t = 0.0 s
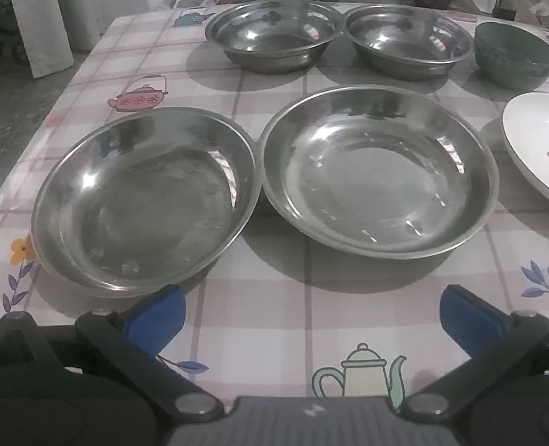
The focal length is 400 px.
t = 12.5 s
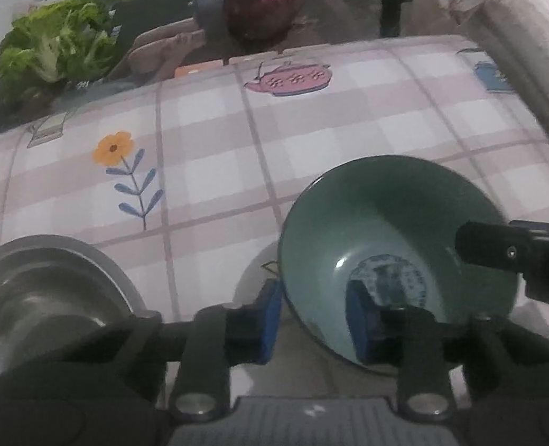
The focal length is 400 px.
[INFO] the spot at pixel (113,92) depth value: 42.3 cm.
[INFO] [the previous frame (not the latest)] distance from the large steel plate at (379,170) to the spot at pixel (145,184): 20.9 cm.
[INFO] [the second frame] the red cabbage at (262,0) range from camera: 39.0 cm.
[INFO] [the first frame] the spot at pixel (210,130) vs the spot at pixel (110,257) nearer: The spot at pixel (110,257).
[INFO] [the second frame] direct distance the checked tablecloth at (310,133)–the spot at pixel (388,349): 22.0 cm.
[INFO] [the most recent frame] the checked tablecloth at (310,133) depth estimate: 29.1 cm.
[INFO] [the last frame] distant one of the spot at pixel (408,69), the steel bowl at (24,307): The spot at pixel (408,69).
